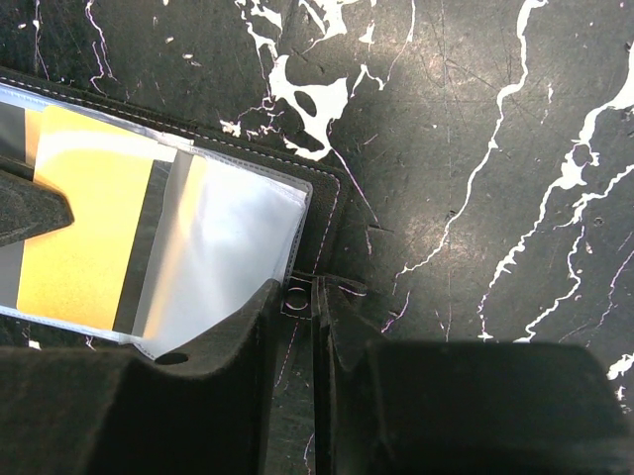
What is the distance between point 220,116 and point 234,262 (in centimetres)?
5.4

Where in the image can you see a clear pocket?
(233,257)

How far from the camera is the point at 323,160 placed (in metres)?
0.139

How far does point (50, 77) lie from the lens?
0.139m

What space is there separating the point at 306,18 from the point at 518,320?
135 mm

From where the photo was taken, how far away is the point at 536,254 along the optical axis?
143 mm

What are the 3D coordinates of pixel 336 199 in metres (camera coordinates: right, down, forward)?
(0.007, -0.015, 0.143)

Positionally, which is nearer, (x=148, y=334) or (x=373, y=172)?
(x=373, y=172)

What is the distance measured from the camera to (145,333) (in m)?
0.164

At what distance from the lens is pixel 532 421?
30 mm

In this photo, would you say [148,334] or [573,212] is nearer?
[573,212]

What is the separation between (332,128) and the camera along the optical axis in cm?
13.5

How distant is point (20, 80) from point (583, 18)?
0.620 ft

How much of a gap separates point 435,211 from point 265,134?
2.63 inches

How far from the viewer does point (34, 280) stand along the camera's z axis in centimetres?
15.3

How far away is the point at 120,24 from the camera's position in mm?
130

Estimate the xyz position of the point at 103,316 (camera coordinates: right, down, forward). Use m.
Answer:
(-0.089, 0.031, 0.160)
